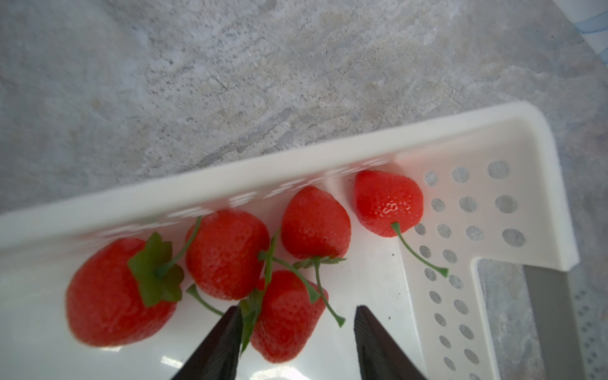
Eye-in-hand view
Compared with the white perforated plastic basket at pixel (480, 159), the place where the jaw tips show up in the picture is lower.
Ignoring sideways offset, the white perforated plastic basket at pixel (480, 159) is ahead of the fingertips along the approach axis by 1.2 inches.
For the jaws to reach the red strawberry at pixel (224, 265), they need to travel 1.3 inches left, 0.8 inches up and 0.3 inches forward.
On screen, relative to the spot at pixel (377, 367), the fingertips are higher.
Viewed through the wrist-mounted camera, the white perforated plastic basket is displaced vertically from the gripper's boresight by 2.3 inches up.
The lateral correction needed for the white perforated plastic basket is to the right.
